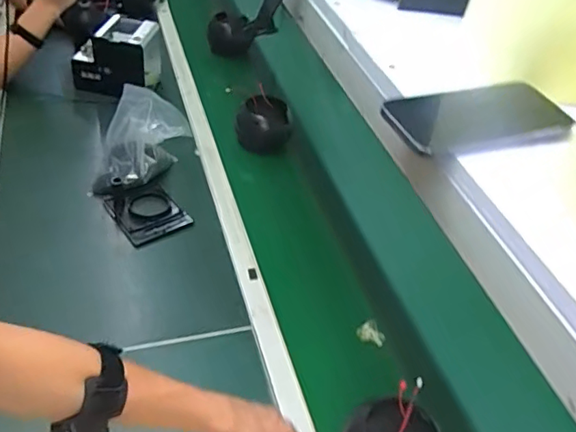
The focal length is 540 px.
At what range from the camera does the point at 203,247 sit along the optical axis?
3.123 ft

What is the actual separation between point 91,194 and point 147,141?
5.86 inches

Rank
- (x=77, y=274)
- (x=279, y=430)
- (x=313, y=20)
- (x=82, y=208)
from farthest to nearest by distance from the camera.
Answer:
(x=82, y=208) → (x=77, y=274) → (x=313, y=20) → (x=279, y=430)

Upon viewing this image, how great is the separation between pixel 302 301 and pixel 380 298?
0.173 m

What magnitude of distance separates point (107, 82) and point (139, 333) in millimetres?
698

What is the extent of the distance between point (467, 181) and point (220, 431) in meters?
0.313

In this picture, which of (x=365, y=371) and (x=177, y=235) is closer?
(x=177, y=235)

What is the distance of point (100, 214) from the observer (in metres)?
1.008

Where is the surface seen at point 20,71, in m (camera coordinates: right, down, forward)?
(-0.660, -0.357, 1.329)

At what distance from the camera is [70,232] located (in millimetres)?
1025

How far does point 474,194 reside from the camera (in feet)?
1.295

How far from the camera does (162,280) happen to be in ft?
2.917

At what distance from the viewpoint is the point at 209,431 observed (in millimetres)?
490

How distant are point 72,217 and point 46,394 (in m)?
0.700

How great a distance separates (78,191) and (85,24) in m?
0.521

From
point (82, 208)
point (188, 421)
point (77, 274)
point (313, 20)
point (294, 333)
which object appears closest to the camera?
point (188, 421)

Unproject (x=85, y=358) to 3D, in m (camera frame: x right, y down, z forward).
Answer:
(-0.160, 0.112, 0.424)

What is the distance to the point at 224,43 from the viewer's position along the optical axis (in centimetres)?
155.3

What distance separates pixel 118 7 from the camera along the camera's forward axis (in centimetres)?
144.0

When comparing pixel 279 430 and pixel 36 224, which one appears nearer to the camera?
pixel 279 430

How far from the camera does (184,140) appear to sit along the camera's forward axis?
117.8 centimetres

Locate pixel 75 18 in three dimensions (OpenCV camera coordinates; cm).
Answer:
(-52.8, -49.0, 133.8)

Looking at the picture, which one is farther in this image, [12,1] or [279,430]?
[12,1]
